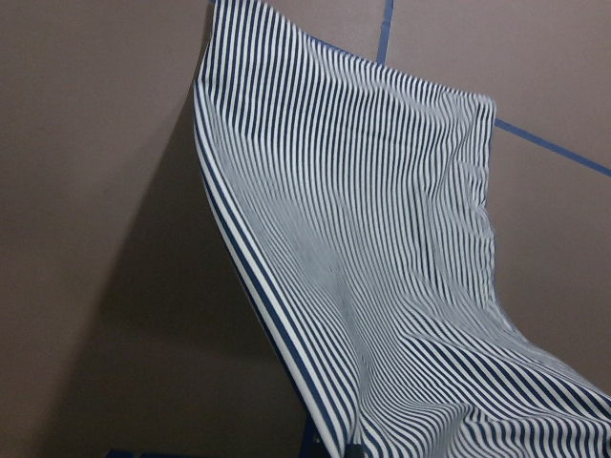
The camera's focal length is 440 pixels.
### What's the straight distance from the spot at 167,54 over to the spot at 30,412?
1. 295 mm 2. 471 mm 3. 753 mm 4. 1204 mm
1. 295 mm

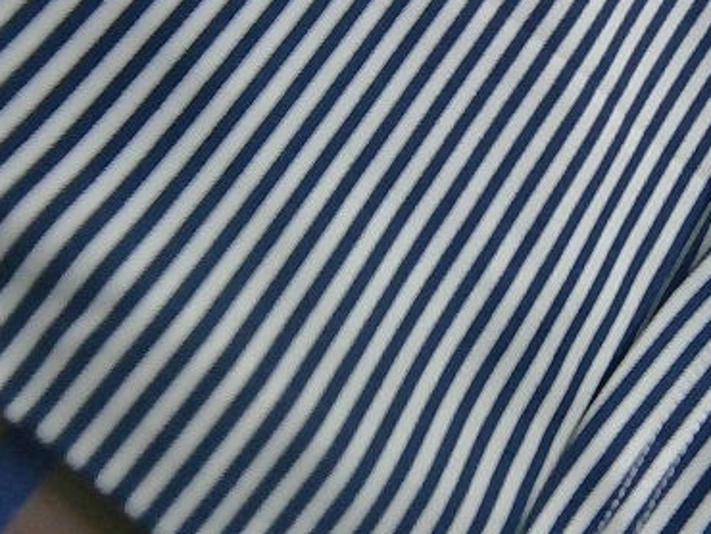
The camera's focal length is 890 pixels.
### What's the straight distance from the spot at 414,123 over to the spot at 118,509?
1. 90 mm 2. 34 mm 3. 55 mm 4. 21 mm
1. 90 mm

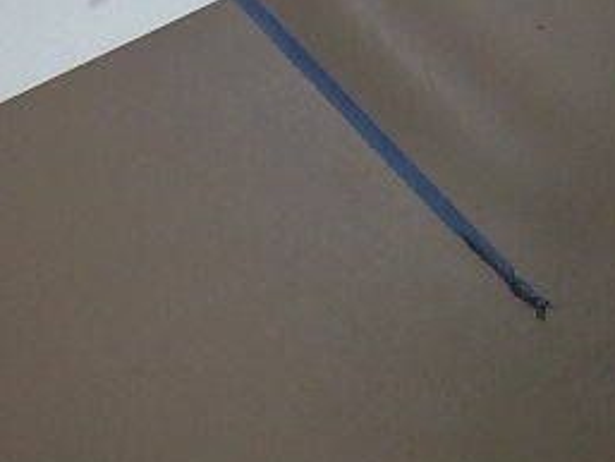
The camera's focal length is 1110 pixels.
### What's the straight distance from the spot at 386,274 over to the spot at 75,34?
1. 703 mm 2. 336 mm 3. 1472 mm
2. 336 mm

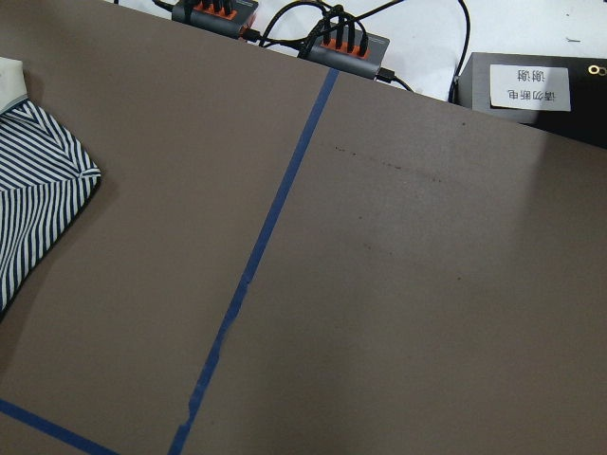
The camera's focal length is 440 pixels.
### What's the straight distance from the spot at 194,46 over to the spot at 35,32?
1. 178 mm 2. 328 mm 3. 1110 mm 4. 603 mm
1. 178 mm

